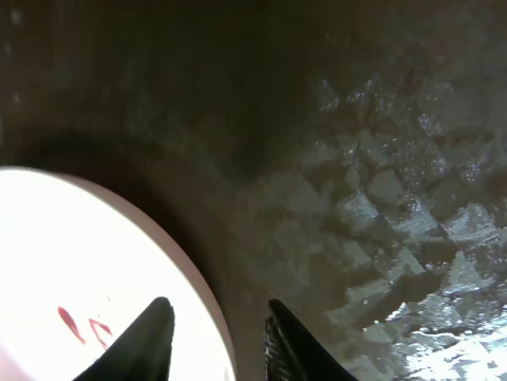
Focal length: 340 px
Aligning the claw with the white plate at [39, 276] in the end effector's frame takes 11cm left and 6cm down.
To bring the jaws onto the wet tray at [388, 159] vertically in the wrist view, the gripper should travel 3cm up.
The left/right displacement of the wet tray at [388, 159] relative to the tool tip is 6cm right.
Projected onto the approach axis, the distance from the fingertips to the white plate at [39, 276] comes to 9cm.
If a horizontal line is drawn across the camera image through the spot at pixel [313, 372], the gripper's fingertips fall above it.
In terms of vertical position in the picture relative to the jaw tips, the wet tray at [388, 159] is further up.
